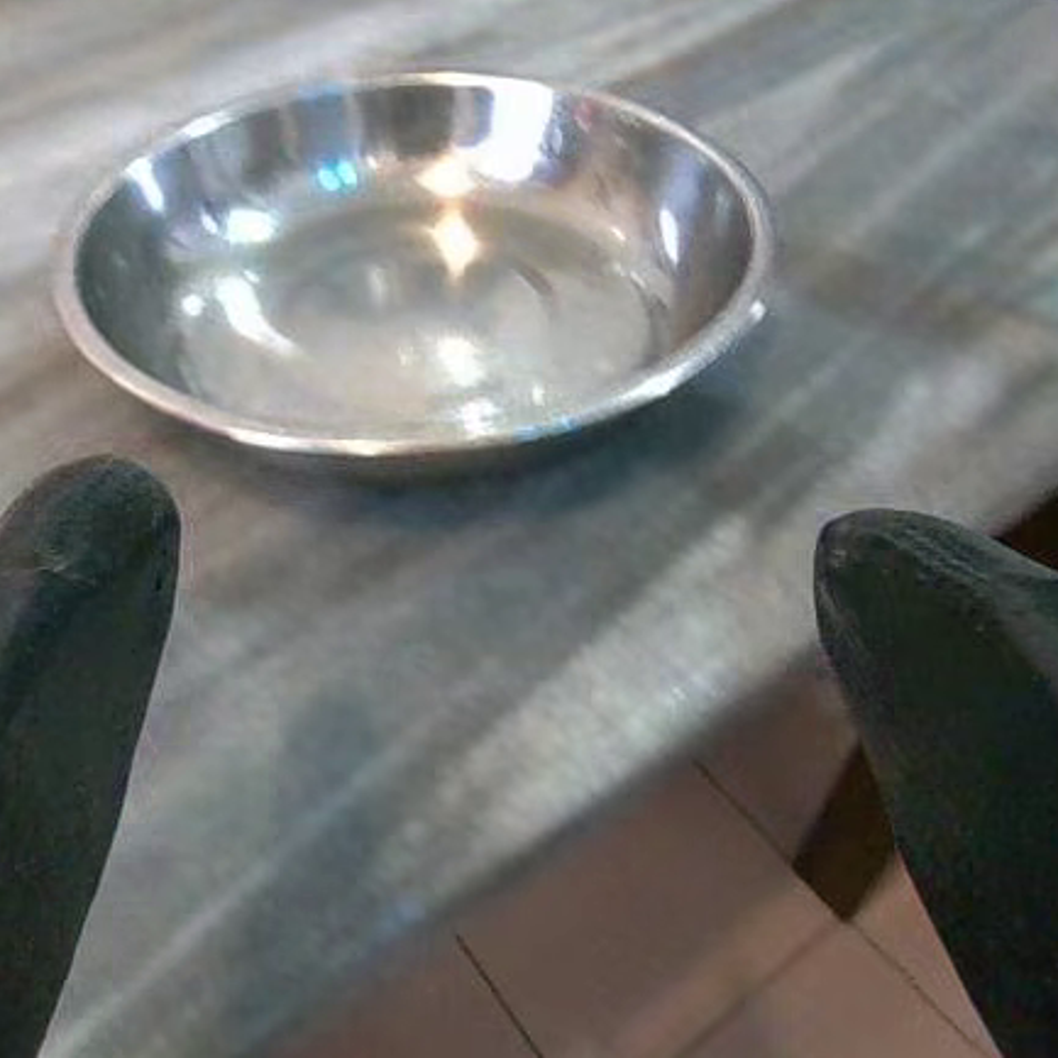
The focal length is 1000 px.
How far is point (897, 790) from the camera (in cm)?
9.1
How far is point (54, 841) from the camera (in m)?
0.071
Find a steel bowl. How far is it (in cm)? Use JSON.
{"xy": [421, 269], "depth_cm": 23.8}
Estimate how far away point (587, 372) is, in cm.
21.0
